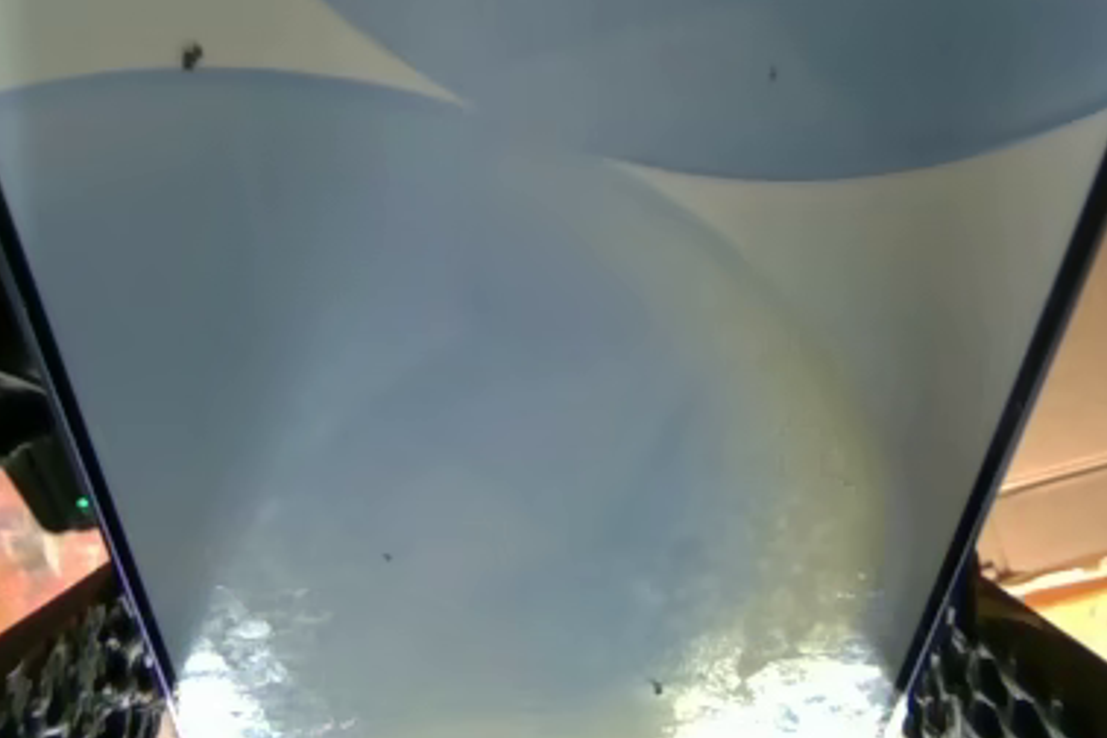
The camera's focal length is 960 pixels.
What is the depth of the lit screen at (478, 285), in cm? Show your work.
True size ≈ 7.7 cm
Edge pixels: (8, 283), (1079, 288)
Size in pixels = √((1079 − 8)² + (288 − 283)²) = 1071 px
Depth = focal length × true size ÷ size in pixels = 960 × 7.7 ÷ 1071 = 6.9 cm
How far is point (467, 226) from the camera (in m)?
0.065
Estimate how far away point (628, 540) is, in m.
0.082
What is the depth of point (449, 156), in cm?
6.2
